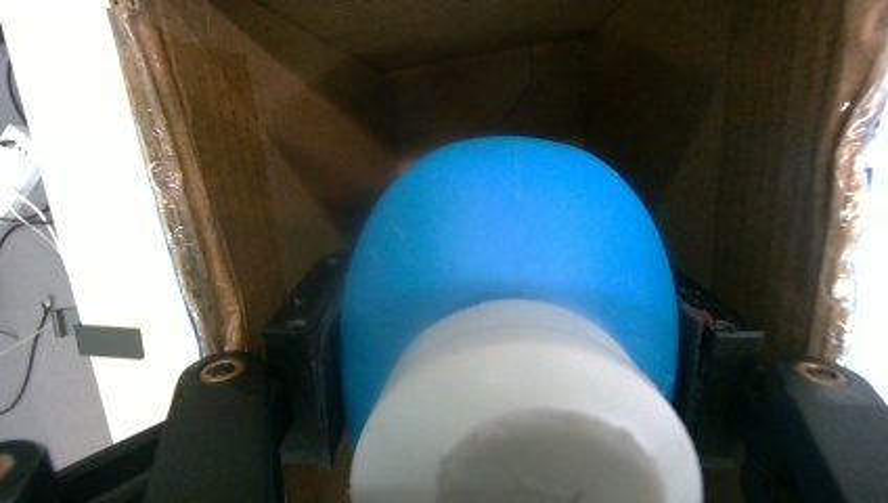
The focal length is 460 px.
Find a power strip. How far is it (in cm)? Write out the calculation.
Position in the image: (19, 172)
Endpoints: (19, 126), (19, 212)
Size in pixels = 212 − 126 = 86 px
Real size ≈ 19.2 cm
Distance from the camera = focal length × real size ÷ size in pixels = 460 × 19.2 ÷ 86 = 102.7 cm
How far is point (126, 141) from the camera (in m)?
0.26
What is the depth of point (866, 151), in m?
0.06
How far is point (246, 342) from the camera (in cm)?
7.1
